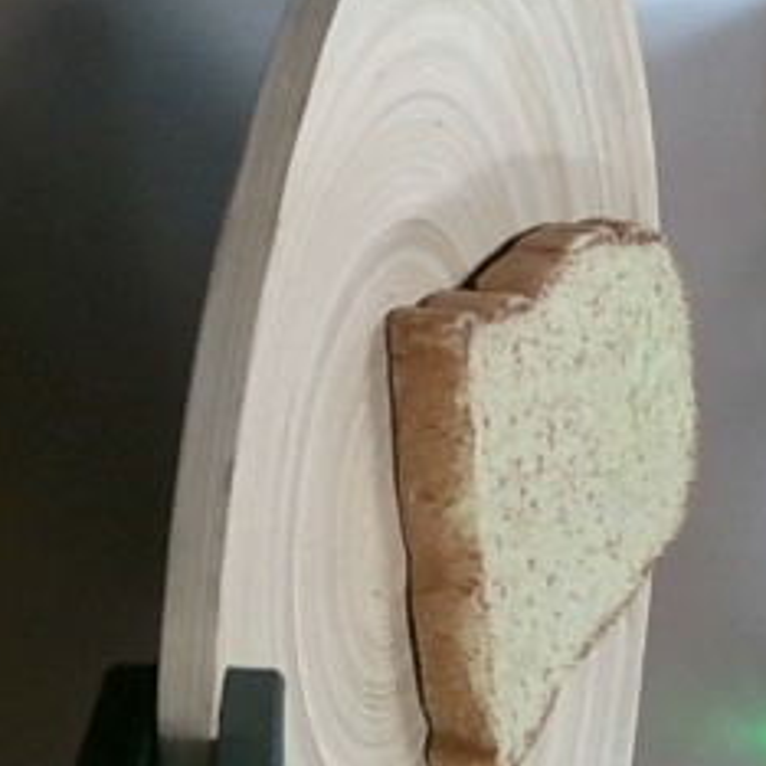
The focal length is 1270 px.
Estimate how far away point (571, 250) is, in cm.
30.2
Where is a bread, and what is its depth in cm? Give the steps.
Pixel: (538, 378)
Edge pixels: (530, 235), (564, 679)
Apparent span = √((564 − 530)² + (679 − 235)²) = 445 px
Actual span ≈ 10.9 cm
Distance from the camera = focal length × actual span ÷ apparent span = 1270 × 10.9 ÷ 445 = 31.1 cm
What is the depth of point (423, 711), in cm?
28.6
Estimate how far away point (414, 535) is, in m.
0.271
